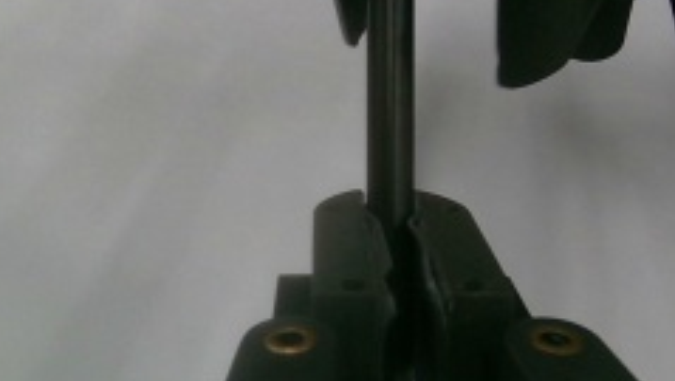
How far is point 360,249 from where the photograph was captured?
8.3 cm

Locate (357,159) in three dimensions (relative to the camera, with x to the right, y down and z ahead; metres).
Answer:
(0.008, -0.012, 0.240)

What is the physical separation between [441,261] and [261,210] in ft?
0.448

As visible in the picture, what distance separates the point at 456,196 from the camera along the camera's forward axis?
237mm

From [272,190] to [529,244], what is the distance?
0.097 metres

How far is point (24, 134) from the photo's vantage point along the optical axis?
0.692ft

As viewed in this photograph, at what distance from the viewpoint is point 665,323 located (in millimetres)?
214

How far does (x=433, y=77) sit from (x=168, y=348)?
0.179 m

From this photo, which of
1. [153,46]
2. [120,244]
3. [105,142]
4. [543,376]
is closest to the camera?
[543,376]

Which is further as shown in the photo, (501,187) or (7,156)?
(501,187)

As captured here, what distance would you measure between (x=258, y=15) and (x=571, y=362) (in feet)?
0.845

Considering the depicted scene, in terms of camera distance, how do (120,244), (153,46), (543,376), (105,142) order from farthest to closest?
1. (153,46)
2. (105,142)
3. (120,244)
4. (543,376)

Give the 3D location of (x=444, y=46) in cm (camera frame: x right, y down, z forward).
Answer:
(5.4, -7.2, 31.0)

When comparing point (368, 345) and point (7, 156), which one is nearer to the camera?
point (368, 345)

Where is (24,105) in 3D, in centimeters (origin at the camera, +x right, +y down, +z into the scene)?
(-11.4, -3.1, 22.1)

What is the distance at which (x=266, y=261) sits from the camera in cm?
19.7

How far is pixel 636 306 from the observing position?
21.7cm

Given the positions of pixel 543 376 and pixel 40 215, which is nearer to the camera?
pixel 543 376

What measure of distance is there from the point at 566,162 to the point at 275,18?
5.86 inches

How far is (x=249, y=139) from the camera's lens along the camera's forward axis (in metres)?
0.234

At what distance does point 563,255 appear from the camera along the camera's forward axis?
22.8 cm

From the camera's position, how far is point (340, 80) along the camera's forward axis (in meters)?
0.272

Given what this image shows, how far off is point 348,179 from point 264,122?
1.63 inches
